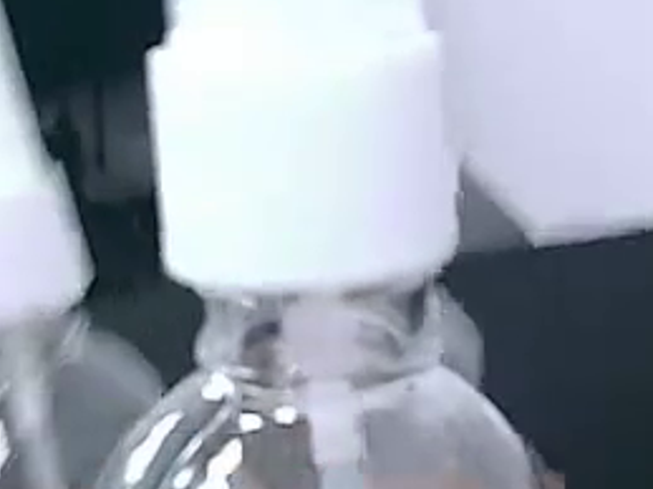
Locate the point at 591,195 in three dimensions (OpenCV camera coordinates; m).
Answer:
(0.224, -0.042, 0.963)

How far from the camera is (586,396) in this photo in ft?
1.058

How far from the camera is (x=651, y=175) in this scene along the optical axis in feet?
2.833

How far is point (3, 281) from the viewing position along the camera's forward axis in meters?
0.158

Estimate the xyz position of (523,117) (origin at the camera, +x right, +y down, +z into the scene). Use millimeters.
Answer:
(184, -119, 1074)

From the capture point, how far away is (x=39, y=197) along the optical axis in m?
0.160

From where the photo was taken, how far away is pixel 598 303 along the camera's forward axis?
355 millimetres

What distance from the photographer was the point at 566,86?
3.206ft

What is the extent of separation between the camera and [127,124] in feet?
6.495

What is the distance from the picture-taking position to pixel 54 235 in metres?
0.163

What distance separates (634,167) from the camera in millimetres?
888

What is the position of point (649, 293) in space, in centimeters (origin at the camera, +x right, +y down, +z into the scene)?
(10.2, 1.5, 35.8)
